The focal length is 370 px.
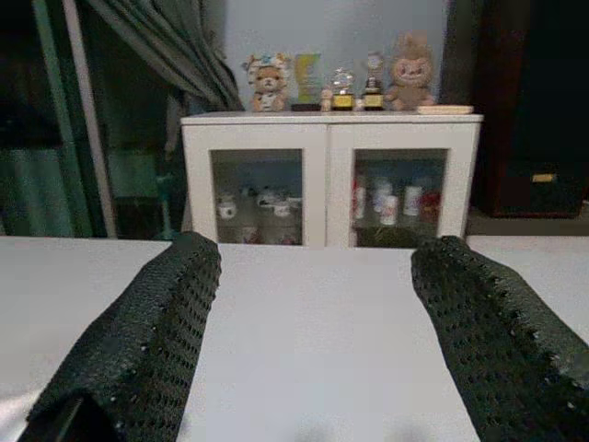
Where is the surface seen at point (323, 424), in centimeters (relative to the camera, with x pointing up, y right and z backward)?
(-15.1, 2.2, -27.0)

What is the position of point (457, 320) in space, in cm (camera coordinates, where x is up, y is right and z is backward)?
(-2.4, 3.7, -8.5)

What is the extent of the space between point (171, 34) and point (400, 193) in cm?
81.9

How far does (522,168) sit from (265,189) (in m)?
0.655

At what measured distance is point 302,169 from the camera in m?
0.963

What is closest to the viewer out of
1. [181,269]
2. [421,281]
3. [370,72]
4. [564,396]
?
[564,396]

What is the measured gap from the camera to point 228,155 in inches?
37.71

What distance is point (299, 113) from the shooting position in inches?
39.75

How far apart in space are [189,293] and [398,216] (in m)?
0.989

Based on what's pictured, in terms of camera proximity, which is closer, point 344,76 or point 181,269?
point 181,269

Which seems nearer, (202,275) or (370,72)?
(202,275)

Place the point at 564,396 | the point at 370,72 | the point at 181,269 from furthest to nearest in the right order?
the point at 370,72, the point at 181,269, the point at 564,396

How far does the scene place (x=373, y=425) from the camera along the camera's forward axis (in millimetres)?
267

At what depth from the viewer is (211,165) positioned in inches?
37.61

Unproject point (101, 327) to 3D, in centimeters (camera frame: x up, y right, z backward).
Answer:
(-1.9, -3.3, -6.4)

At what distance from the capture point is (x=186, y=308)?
7.8 centimetres

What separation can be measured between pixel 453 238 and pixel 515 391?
41 millimetres

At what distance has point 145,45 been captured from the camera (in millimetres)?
1130

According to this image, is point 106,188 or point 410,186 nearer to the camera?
point 410,186

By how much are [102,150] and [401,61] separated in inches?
41.69

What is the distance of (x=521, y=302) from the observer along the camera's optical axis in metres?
0.069

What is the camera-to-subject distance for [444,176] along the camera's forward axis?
3.012 feet

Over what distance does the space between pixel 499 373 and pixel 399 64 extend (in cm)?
114.6
